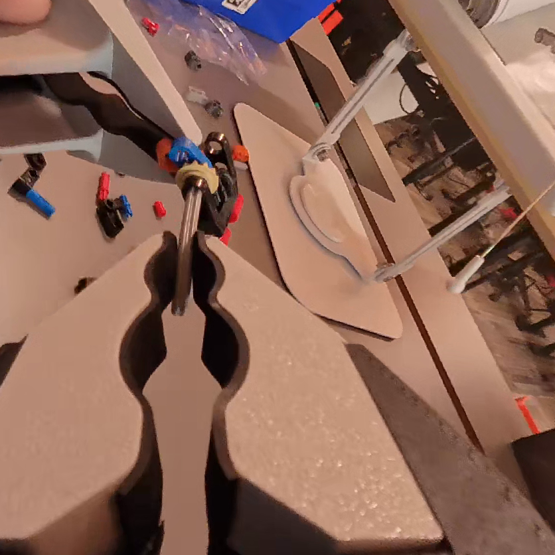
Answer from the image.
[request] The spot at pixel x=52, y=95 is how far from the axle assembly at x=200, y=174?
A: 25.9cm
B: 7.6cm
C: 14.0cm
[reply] B: 7.6cm
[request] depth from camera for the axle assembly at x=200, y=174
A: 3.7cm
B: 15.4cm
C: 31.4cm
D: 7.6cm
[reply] B: 15.4cm
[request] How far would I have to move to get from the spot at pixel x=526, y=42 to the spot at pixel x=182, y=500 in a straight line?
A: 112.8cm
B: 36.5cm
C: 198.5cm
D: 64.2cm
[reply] B: 36.5cm
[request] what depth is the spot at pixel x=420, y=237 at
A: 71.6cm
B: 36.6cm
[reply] A: 71.6cm
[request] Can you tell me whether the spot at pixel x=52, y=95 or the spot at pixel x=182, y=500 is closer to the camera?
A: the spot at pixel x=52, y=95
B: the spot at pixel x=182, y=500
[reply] A: the spot at pixel x=52, y=95
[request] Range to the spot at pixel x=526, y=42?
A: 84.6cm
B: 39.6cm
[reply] B: 39.6cm
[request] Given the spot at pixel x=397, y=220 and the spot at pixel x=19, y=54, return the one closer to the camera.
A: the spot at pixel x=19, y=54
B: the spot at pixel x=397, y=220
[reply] A: the spot at pixel x=19, y=54
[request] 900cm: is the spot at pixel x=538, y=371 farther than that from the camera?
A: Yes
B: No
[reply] B: No
